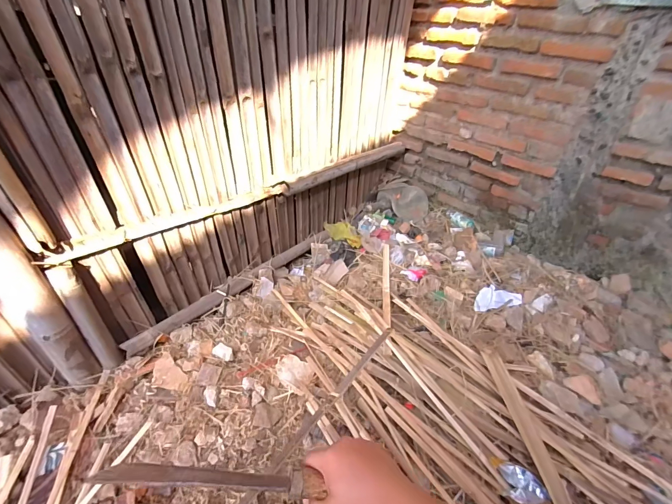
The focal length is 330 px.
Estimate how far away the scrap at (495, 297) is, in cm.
116.4
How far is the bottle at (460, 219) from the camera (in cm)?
150.2
